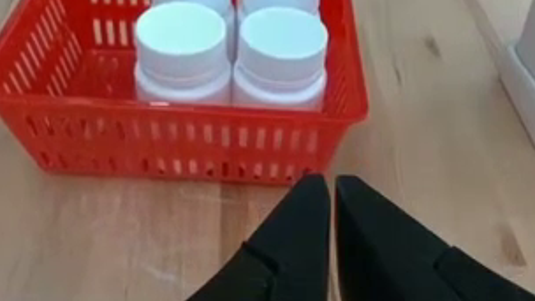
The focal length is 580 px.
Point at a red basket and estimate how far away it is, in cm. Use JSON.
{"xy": [55, 81], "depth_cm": 27.8}
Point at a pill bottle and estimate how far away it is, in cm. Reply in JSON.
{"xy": [180, 29], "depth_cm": 22.7}
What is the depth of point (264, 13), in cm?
24.0
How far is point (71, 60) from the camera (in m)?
0.298
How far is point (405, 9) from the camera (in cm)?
38.7
